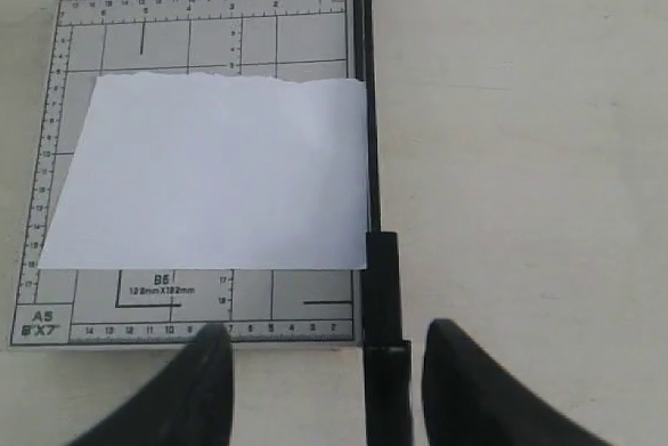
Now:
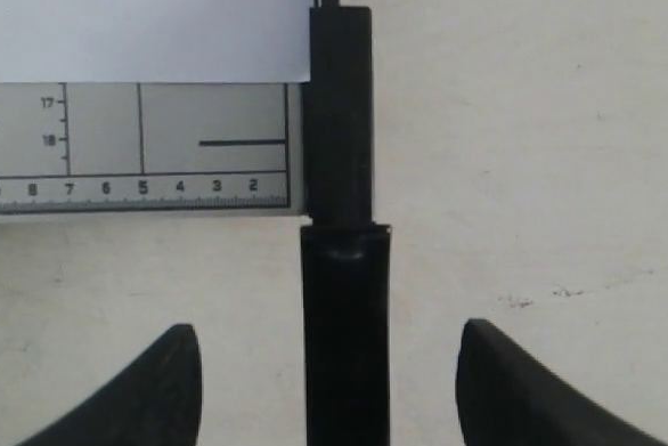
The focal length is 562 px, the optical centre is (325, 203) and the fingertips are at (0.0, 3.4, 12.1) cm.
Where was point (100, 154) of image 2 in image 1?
[249, 309]
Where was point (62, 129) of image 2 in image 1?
[229, 294]
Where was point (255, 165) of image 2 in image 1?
[334, 316]
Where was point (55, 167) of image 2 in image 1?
[223, 315]
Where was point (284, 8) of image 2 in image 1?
[349, 231]
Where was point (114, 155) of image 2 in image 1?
[256, 309]
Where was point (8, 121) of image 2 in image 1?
[201, 290]
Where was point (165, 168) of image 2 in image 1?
[284, 316]
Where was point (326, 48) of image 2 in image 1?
[374, 251]
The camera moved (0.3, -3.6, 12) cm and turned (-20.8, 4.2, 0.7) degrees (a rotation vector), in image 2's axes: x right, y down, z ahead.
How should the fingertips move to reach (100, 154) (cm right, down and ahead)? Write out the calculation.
Match in image 1: (249, 309)
Lens distortion: small
Without the rotation = (249, 309) rotated by (20.8, -4.2, -0.7) degrees = (206, 104)
Parallax in x = 206 − 100 = 106 px
Pixels from centre = 206 − 325 = -119 px
Depth = (focal length × move right − pixels from centre × move ahead) / parallax = (562 × 0.3 − (-119) × 12) / 106 = (168.6 − (-1428)) / 106 = 1596.6 / 106 = 15.1 cm
Right of the camera = (x − centre x) × depth / focal length = (100 − 325) × 15.1 / 562 = -6.0 cm
Down from the camera = (y − centre y) × depth / focal length = (154 − 203) × 15.1 / 562 = -1.3 cm
From the fingertips = (right, down, depth) − fingertips = (-6.0, -1.3, 15.1) − (0.0, 3.4, 12.1) = (-6.0, -4.7, 3.0) cm
Is that point where the fingertips would close? no
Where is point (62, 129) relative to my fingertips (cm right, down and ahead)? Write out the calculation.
Match in image 1: (229, 294)
Lens distortion: small
Without the rotation = (229, 294) rotated by (20.8, -4.2, -0.7) degrees = (185, 89)
Parallax in x = 185 − 62 = 123 px
Pixels from centre = 185 − 325 = -140 px
Depth = (focal length × move right − pixels from centre × move ahead) / parallax = (562 × 0.3 − (-140) × 12) / 123 = (168.6 − (-1680)) / 123 = 1848.6 / 123 = 15.0 cm
Right of the camera = (x − centre x) × depth / focal length = (62 − 325) × 15.0 / 562 = -7.0 cm
Down from the camera = (y − centre y) × depth / focal length = (129 − 203) × 15.0 / 562 = -2.0 cm
From the fingertips = (right, down, depth) − fingertips = (-7.0, -2.0, 15.0) − (0.0, 3.4, 12.1) = (-7.0, -5.4, 2.9) cm
Is that point where the fingertips would close? no
